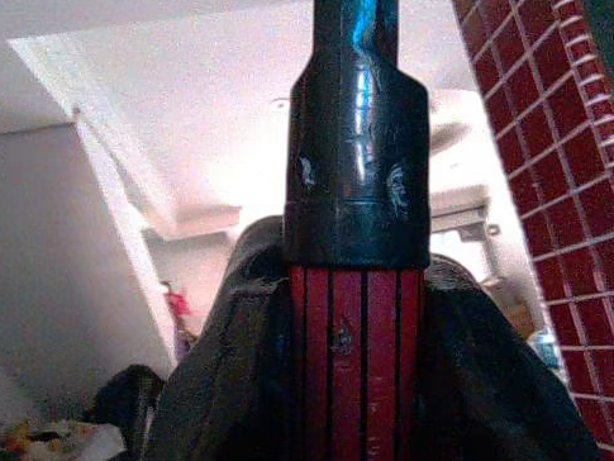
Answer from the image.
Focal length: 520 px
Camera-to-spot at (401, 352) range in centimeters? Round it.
I'd estimate 7cm.

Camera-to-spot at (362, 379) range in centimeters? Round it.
I'd estimate 7cm.

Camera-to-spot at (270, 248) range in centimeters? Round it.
I'd estimate 8cm.

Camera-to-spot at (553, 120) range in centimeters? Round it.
I'd estimate 53cm.

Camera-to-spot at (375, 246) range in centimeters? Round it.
I'd estimate 7cm.

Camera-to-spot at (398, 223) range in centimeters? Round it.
I'd estimate 7cm.

